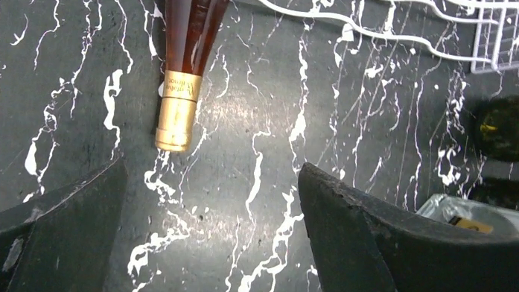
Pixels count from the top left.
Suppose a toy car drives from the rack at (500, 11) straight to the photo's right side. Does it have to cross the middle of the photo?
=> no
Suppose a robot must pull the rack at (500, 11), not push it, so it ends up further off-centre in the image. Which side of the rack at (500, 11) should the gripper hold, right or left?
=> right
